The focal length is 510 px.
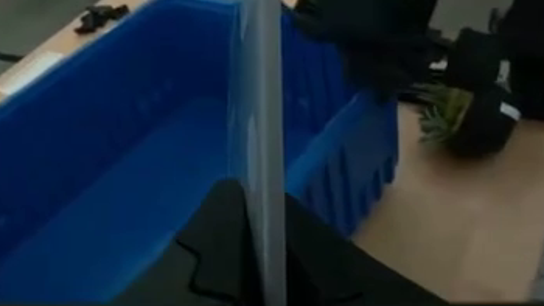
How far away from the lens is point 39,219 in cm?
72.8

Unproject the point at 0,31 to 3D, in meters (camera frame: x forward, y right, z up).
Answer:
(3.166, -1.851, 0.823)

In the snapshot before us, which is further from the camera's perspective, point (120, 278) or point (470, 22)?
point (470, 22)

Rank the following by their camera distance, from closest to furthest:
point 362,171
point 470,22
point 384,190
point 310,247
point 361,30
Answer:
1. point 310,247
2. point 361,30
3. point 362,171
4. point 384,190
5. point 470,22

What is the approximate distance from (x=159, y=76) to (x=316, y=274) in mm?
808

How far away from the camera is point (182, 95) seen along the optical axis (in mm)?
885

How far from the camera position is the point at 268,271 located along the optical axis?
0.076 metres

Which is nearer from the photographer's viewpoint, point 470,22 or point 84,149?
point 84,149

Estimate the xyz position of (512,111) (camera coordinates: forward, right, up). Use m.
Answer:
(0.680, 0.301, 0.055)

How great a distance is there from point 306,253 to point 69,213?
748mm

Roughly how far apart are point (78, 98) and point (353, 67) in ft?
1.567

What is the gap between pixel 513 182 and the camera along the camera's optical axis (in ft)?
2.270

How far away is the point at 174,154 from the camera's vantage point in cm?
80.8

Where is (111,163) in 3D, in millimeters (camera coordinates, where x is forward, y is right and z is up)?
(808, -267, -18)

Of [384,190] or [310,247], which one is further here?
[384,190]

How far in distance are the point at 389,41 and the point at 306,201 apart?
17.7cm

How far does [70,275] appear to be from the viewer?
2.166 feet

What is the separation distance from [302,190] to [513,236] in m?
0.309

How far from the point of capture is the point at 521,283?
1.935ft

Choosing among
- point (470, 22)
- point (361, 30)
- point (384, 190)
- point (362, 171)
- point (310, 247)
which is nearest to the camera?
point (310, 247)

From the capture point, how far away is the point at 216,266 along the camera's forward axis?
6.9cm

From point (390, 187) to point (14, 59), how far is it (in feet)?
8.935

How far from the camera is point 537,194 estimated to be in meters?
0.672
